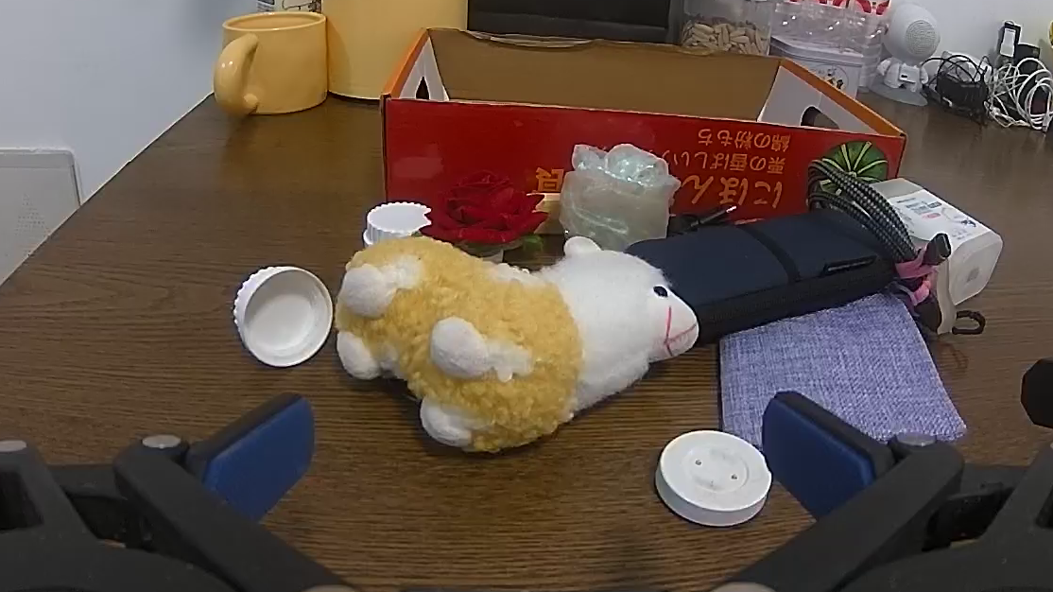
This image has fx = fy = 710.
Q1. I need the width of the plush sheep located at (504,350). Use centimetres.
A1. roughly 6 centimetres

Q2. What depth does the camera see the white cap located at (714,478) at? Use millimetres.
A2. roughly 225 millimetres

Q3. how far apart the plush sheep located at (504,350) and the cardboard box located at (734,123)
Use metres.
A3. roughly 0.24 metres

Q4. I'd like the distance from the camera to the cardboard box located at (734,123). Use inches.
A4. roughly 16 inches

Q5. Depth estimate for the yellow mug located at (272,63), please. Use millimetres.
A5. roughly 556 millimetres

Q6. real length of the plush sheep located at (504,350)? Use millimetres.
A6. roughly 136 millimetres

